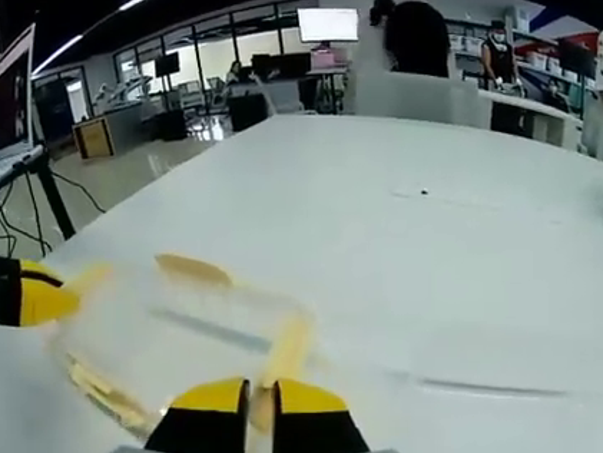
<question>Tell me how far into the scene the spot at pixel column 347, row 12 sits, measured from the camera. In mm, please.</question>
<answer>2332</answer>
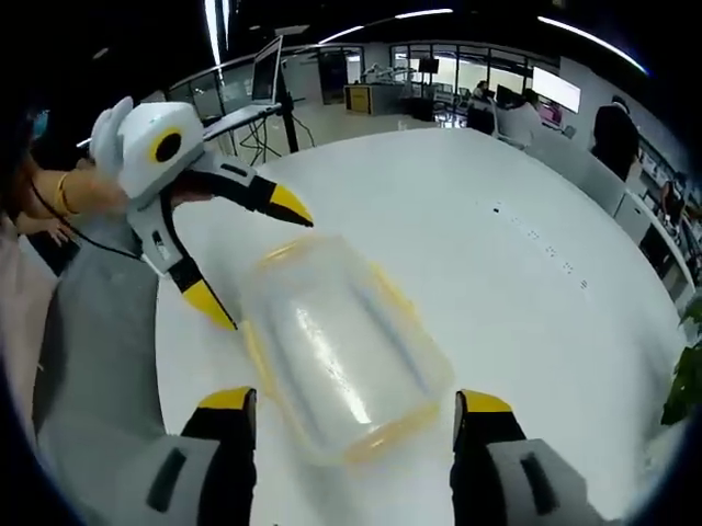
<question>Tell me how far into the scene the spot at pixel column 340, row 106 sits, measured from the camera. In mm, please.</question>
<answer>4385</answer>
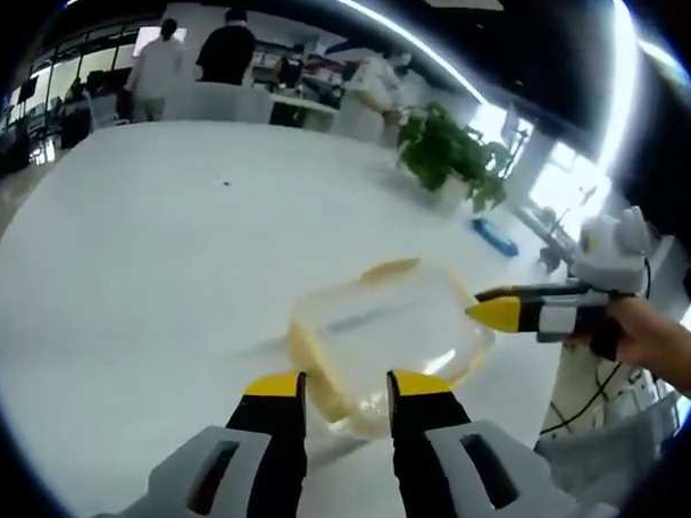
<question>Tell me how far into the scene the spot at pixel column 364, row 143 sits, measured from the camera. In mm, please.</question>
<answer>1163</answer>
